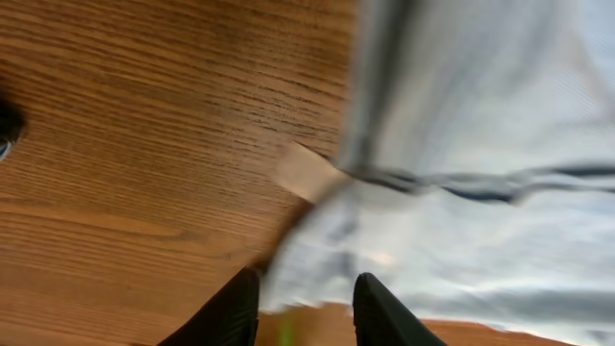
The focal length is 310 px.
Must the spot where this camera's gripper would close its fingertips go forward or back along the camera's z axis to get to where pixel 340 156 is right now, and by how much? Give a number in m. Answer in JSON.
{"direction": "forward", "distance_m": 0.045}

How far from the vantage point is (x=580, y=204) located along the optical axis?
0.477ft

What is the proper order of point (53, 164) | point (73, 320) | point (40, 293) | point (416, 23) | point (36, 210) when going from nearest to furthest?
1. point (416, 23)
2. point (53, 164)
3. point (36, 210)
4. point (40, 293)
5. point (73, 320)

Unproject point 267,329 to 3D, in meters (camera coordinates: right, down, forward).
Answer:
(-0.034, 0.129, 0.258)

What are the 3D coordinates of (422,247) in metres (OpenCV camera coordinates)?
(0.061, 0.040, 0.168)

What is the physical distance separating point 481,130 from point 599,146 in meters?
0.049

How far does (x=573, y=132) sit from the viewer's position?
123 mm

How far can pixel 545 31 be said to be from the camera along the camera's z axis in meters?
0.102

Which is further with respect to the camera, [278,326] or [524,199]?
[278,326]

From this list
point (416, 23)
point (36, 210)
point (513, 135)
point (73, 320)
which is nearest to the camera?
point (416, 23)

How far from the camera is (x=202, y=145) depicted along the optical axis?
0.468 ft

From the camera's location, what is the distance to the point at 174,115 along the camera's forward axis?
0.133m

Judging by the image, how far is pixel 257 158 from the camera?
0.145m

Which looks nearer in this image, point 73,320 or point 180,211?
point 180,211

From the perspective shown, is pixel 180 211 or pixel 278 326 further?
pixel 278 326

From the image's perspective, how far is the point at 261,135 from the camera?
137mm

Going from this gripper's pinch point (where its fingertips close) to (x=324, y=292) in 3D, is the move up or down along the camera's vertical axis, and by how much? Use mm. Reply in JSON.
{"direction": "down", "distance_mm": 44}

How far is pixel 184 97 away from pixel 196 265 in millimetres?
123

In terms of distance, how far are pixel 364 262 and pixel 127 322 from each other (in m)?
0.226

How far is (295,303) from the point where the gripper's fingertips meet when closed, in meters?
0.141

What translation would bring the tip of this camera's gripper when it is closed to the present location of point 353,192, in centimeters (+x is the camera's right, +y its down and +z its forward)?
(2.3, -2.5, 5.8)

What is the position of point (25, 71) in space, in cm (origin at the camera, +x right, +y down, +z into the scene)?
(-11.5, -4.1, 12.5)

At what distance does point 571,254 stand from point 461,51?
5.35 inches

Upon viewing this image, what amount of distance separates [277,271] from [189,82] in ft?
0.419

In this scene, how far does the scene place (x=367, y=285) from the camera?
0.081 m

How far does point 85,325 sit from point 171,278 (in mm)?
141

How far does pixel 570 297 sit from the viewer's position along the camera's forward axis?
0.620ft
